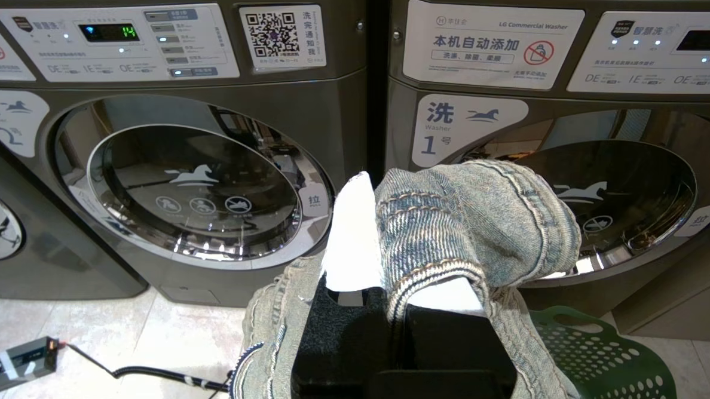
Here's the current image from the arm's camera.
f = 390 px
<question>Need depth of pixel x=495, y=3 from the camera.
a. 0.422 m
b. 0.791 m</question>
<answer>a</answer>
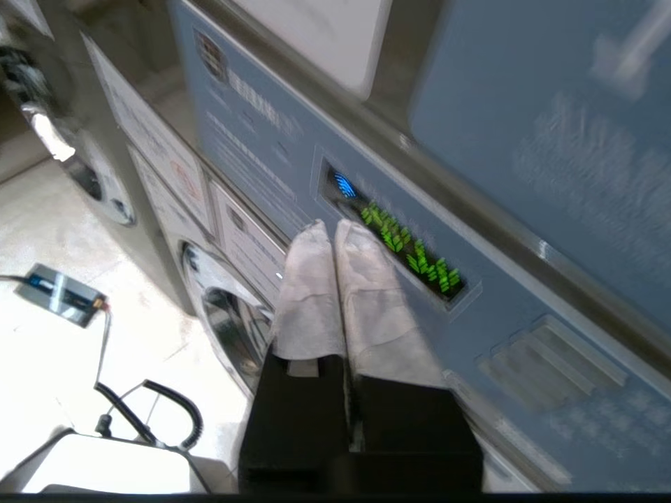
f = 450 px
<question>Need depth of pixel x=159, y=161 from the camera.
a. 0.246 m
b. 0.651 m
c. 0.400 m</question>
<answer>c</answer>
